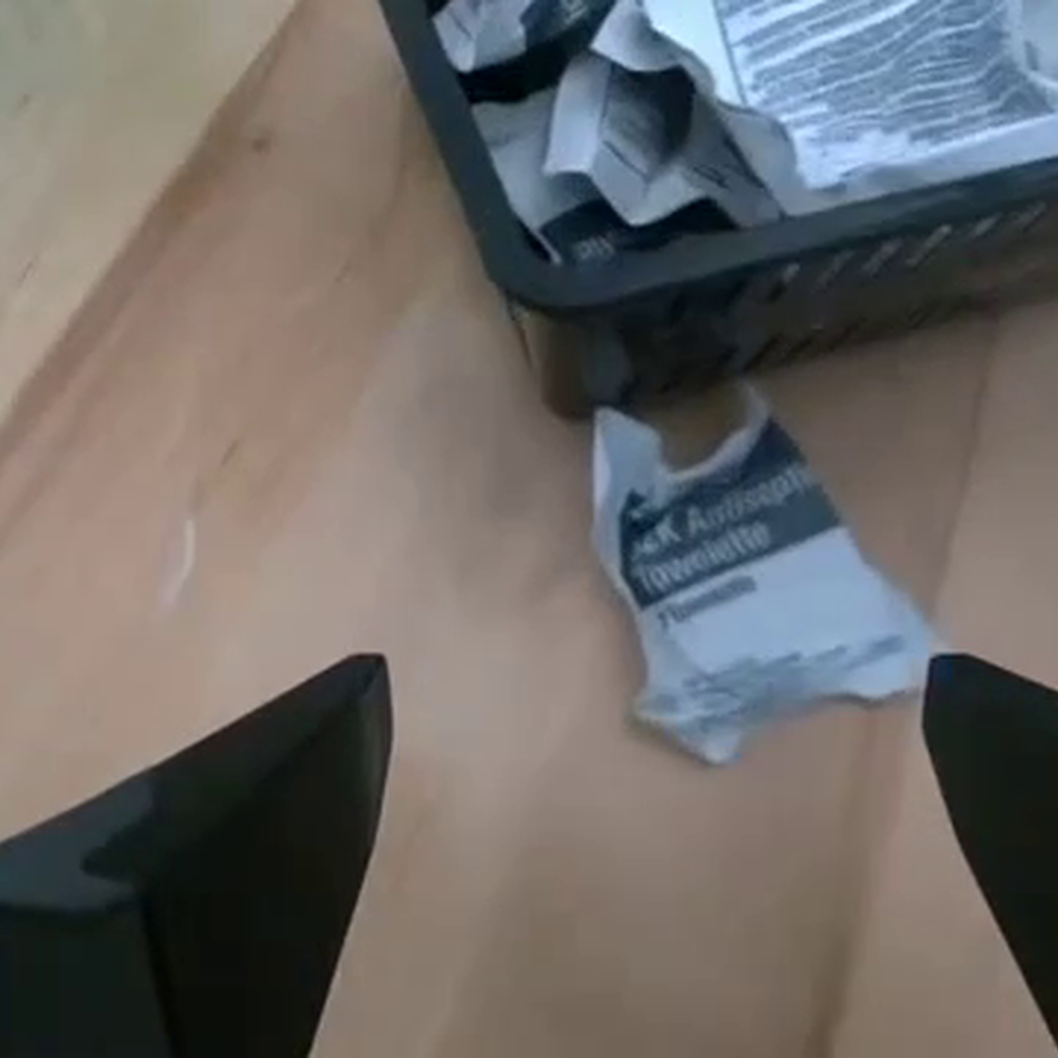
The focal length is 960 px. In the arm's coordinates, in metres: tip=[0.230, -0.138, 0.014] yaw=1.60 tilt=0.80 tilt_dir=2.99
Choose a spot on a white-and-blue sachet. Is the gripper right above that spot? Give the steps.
White-and-blue sachet: pixel (753, 574)
Spot straight below the gripper: (632, 744)
Error right in the image ~ 0.017 m
Error up in the image ~ 0.023 m
Image right, in the arm's axes = (cos(yaw), sin(yaw)) = (cos(1.60), sin(1.60)) = (-0.029, 1.000)
Image up, in the arm's axes = (-sin(yaw), cos(yaw)) = (-1.000, -0.029)
Move = error right * image right + error up * image up = 0.017 * (-0.029, 1.000) + 0.023 * (-1.000, -0.029) = (-0.023, 0.016) m
Goal = tip + move = (0.230, -0.138) + (-0.023, 0.016) = (0.207, -0.122) m
Length of the move = sqrt((-0.023)**2 + 0.016**2) = 0.028 m
Lined up (within 0.02 m)? 0.028 >= 0.02, so no
